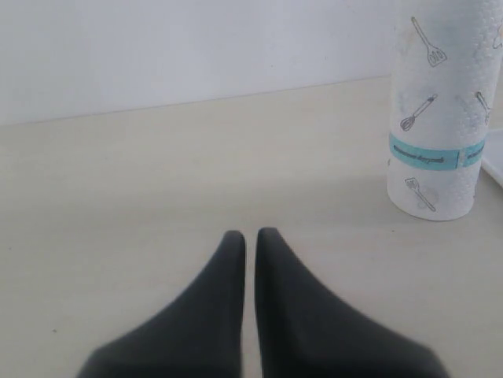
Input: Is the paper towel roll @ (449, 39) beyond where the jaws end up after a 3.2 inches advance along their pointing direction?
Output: Yes
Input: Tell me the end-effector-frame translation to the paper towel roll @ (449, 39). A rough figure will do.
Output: 14 centimeters right / 6 centimeters up / 20 centimeters forward
